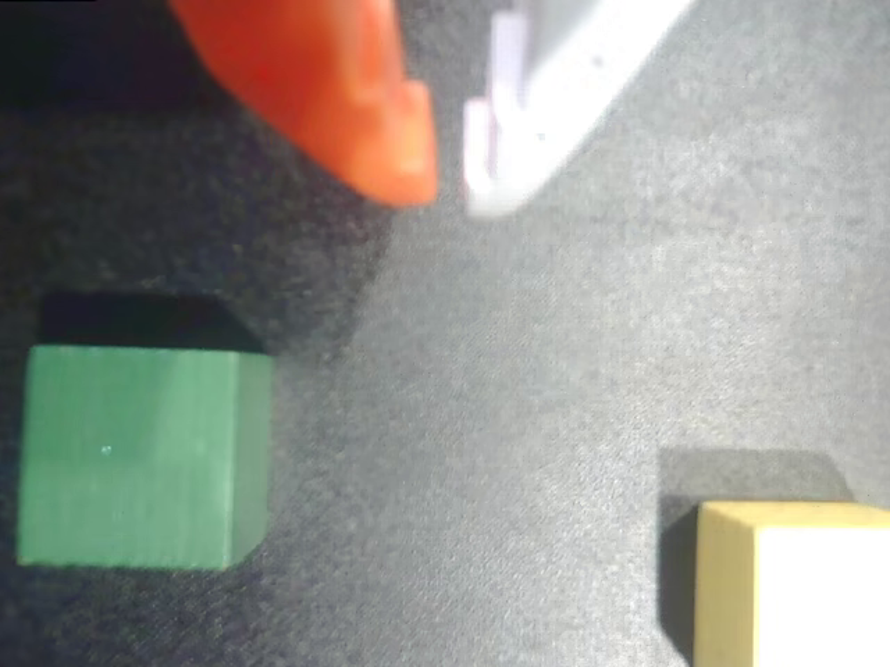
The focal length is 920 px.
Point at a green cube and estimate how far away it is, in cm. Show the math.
Pixel: (146, 445)
Edges: (140, 566), (148, 349)
Size in the image = √((148 − 140)² + (566 − 349)²) = 217 px
Real size ≈ 2.5 cm
Depth = focal length × real size ÷ size in the image = 920 × 2.5 ÷ 217 = 10.6 cm
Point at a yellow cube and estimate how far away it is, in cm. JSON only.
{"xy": [793, 575], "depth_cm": 10.0}
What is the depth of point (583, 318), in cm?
12.8
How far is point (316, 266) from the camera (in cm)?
12.8
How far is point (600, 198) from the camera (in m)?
0.13
